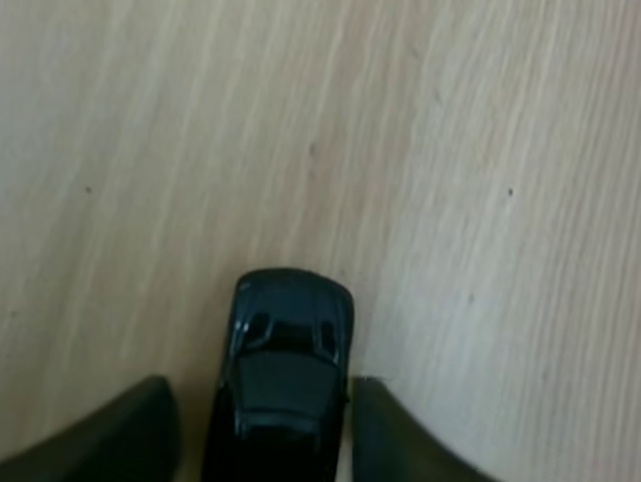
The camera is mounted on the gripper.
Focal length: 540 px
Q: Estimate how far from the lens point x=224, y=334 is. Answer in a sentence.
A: Its depth is about 12.5 cm.
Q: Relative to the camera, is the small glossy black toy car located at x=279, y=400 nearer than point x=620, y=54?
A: yep
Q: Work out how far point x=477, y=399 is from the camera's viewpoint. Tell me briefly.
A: Roughly 13.3 cm from the viewpoint.
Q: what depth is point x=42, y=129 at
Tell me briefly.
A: Around 12.3 cm.
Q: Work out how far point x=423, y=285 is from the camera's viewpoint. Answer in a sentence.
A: That's 13.4 cm.
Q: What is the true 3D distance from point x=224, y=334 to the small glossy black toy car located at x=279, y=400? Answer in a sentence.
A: It comes to 2.6 cm.
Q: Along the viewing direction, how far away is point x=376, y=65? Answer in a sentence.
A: It's 13.7 cm away.
